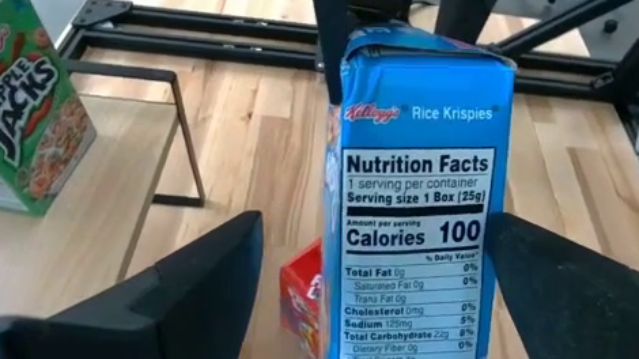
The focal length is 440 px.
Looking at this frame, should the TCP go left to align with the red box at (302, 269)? Yes
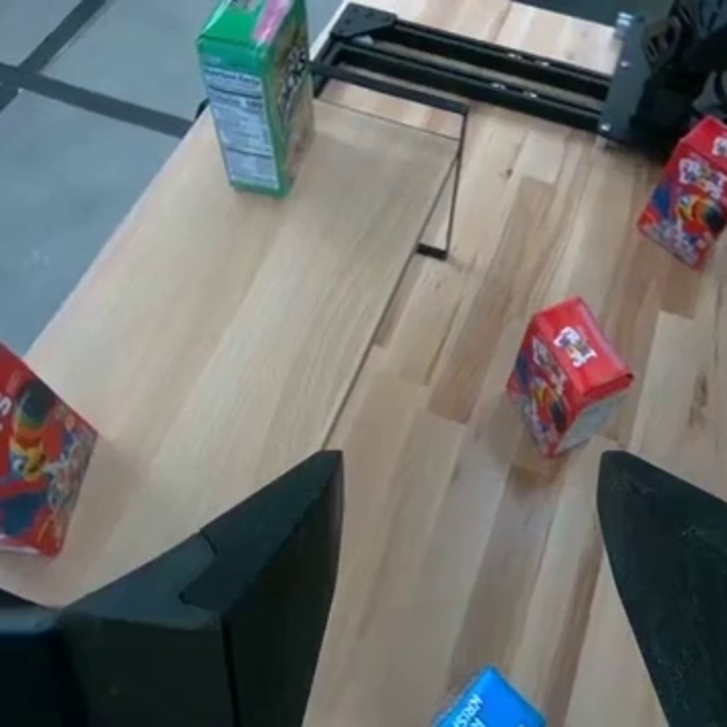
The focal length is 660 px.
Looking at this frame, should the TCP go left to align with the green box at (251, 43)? Yes
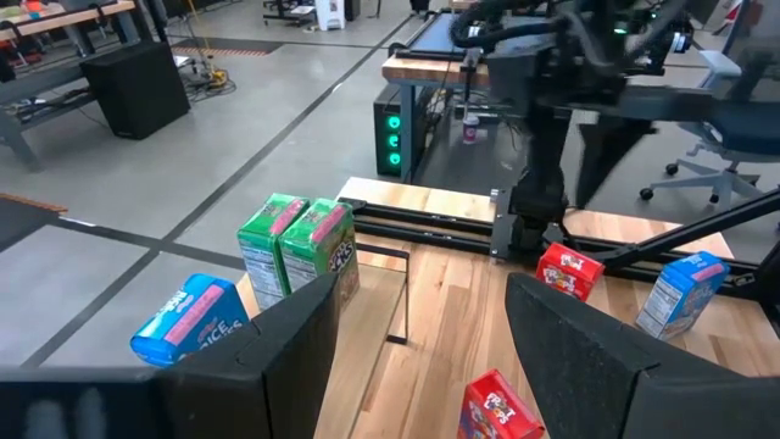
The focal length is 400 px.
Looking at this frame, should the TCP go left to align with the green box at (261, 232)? Yes
